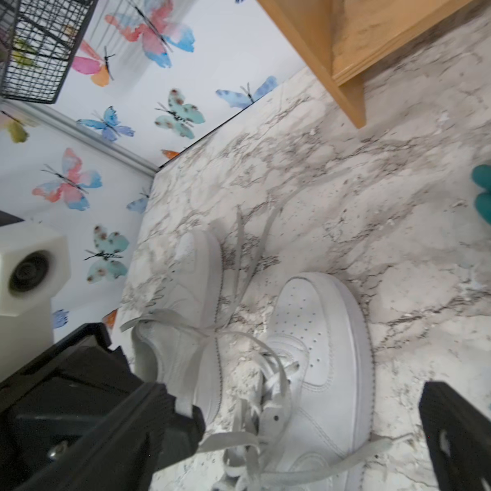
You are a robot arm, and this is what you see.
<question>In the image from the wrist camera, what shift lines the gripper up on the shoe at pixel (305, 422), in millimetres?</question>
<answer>13 right, then 120 down</answer>
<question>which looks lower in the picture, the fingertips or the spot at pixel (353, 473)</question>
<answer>the spot at pixel (353, 473)</answer>
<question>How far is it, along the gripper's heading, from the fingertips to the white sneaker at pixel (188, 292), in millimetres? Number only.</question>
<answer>256</answer>
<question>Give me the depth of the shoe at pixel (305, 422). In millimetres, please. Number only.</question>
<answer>211</answer>
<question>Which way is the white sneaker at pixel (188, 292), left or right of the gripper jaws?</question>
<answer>left</answer>
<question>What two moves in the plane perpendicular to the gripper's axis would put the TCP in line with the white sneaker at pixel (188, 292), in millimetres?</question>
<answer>142 left, then 143 down</answer>
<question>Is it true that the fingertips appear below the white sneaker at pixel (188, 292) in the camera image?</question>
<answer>yes</answer>
